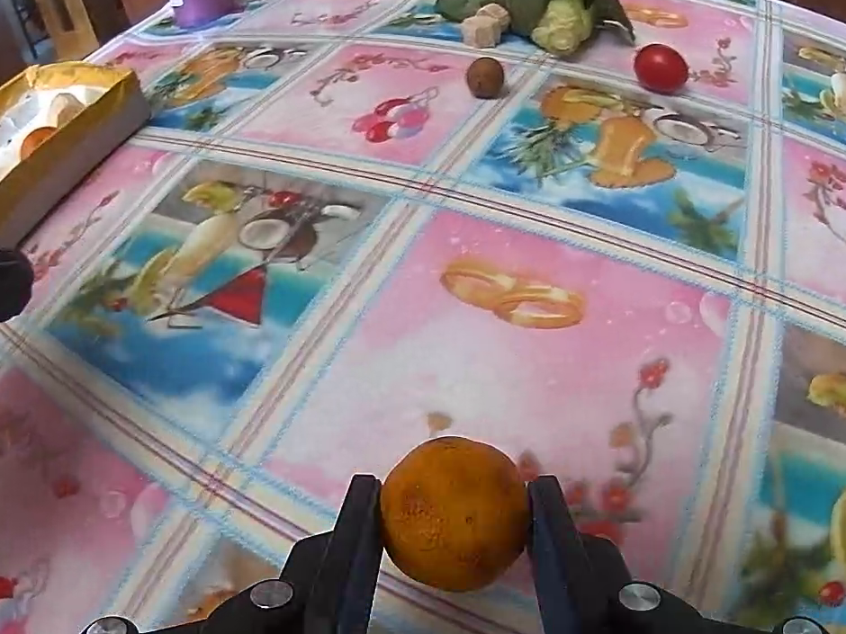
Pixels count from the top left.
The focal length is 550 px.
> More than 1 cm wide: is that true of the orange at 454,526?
yep
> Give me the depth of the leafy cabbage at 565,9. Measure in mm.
Around 291 mm.
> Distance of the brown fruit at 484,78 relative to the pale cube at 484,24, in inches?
Somewhere around 3.2 in.
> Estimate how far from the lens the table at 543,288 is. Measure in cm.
19.9 cm.
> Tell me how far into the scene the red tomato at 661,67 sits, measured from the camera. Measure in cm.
The red tomato at 661,67 sits about 26.8 cm away.
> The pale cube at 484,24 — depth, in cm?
Depth: 31.6 cm.
